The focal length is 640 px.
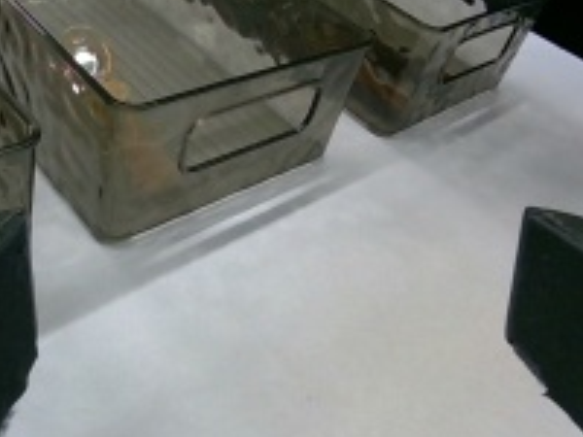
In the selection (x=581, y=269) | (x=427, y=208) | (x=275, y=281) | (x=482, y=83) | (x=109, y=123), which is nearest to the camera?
(x=581, y=269)

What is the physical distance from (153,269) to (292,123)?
0.137 meters

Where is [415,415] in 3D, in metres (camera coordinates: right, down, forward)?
(0.048, 0.077, 0.258)

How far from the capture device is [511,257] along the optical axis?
34.8 cm

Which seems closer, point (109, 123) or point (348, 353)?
point (109, 123)

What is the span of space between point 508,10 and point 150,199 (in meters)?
0.264

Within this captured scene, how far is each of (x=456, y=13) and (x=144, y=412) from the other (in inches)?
15.54

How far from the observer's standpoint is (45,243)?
0.265 m

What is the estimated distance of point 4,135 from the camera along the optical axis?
22.2 centimetres

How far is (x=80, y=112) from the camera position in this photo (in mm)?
244

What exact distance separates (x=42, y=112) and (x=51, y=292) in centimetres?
8.2

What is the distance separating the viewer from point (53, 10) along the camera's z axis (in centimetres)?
40.1

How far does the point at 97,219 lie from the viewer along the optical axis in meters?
0.268

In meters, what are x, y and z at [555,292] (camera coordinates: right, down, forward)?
(0.037, 0.011, 0.095)

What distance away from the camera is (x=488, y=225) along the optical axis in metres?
0.362

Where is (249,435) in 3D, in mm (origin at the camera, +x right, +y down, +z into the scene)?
(-16, 78, 230)

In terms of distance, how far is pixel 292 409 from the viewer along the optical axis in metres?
0.243

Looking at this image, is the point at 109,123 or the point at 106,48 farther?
the point at 106,48

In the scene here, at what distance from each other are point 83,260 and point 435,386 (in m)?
0.157

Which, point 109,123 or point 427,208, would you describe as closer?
point 109,123

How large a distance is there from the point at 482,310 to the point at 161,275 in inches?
6.00

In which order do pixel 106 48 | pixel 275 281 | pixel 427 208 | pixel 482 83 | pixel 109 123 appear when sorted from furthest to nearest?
1. pixel 482 83
2. pixel 106 48
3. pixel 427 208
4. pixel 275 281
5. pixel 109 123

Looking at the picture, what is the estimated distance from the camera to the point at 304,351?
265 mm
